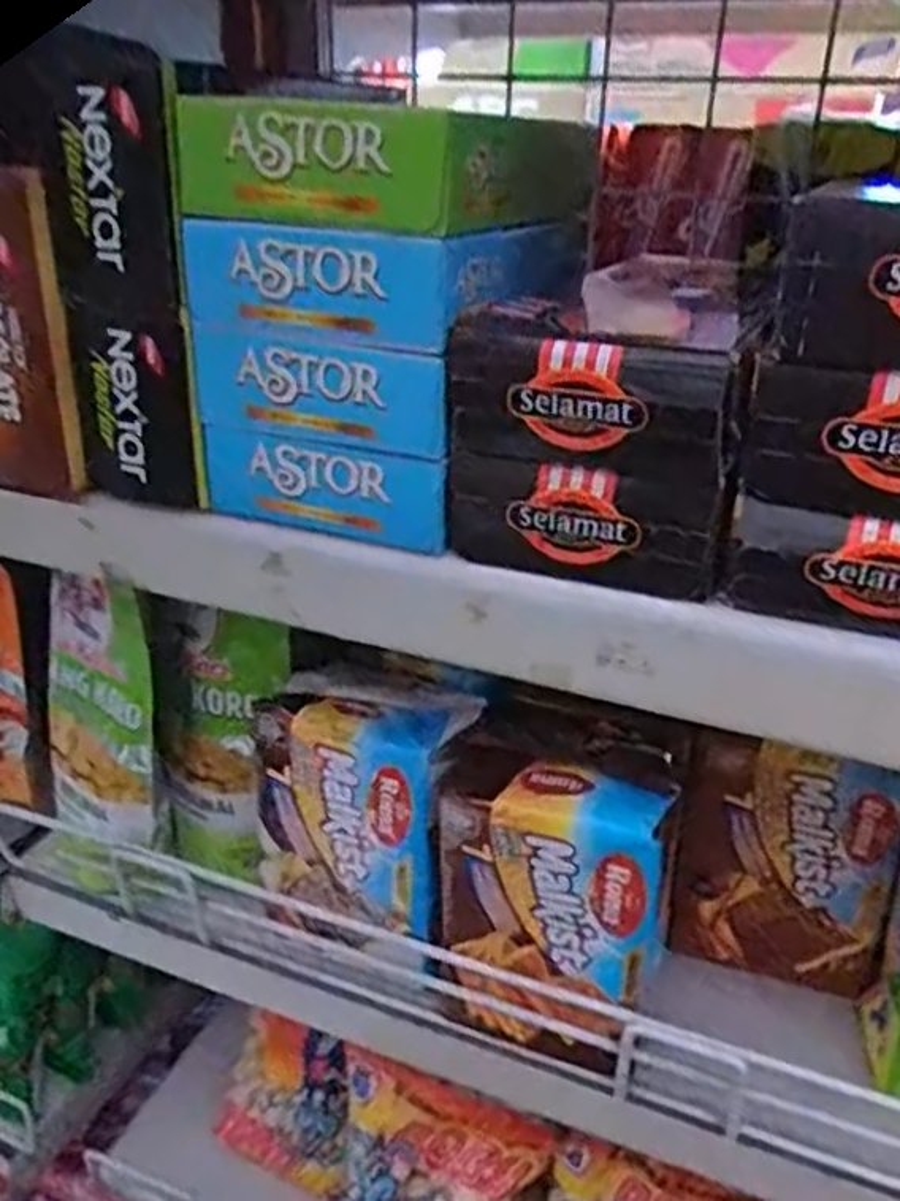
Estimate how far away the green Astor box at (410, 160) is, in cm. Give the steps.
Endpoints: (177, 152), (594, 186)
Physical size ≈ 13.3 cm
Size in the image = √((594 − 177)² + (186 − 152)²) = 418 px
Focal length ≈ 960 px
Distance = focal length × physical size / size in the image = 960 × 13.3 / 418 = 30.5 cm
